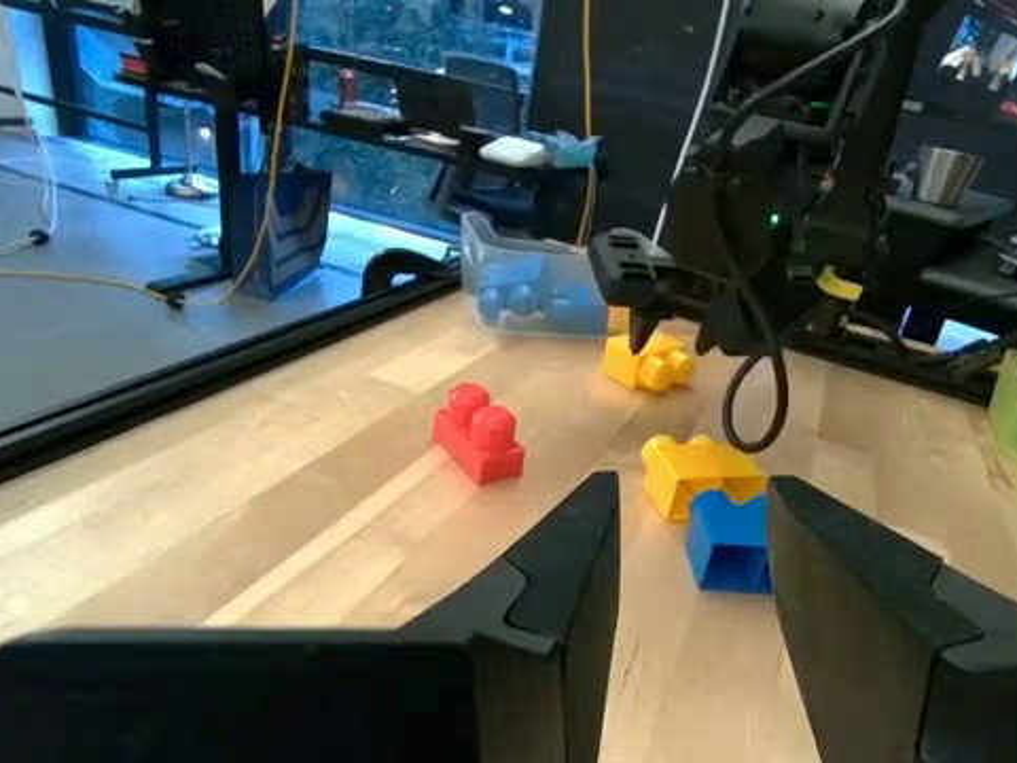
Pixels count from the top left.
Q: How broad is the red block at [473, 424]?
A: approx. 0.05 m
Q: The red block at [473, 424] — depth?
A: approx. 0.42 m
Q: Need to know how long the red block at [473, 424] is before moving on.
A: approx. 0.07 m
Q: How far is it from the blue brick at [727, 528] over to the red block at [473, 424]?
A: approx. 0.16 m
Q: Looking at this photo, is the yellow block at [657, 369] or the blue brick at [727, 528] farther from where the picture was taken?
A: the yellow block
